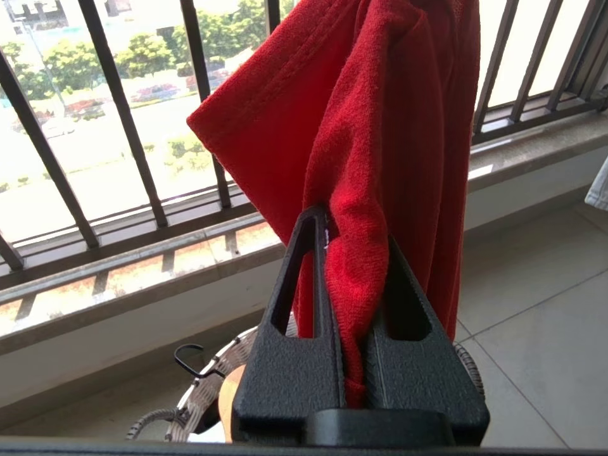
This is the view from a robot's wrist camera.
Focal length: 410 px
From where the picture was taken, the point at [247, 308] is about 93.3 centimeters away.
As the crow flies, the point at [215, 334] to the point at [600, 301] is 96.4 centimeters.
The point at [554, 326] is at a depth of 98.6 centimeters.
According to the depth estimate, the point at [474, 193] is 99.3 centimeters from the camera.
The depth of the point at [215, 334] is 94.3 centimeters.
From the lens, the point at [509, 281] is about 107.8 centimeters away.
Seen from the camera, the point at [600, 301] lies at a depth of 103.2 centimeters.
